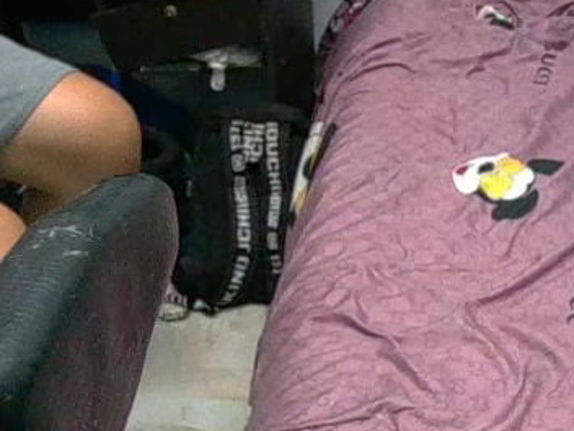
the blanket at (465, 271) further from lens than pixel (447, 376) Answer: yep
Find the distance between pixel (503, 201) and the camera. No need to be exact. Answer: Around 717 mm.
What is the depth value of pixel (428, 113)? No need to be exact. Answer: It's roughly 883 mm from the lens.
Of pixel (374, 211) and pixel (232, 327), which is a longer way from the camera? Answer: pixel (232, 327)
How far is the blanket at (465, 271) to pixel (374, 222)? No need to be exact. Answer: 122 mm or so.
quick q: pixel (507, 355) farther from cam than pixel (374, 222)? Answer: nope
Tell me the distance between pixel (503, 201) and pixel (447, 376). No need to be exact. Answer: About 255 mm, straight-line.
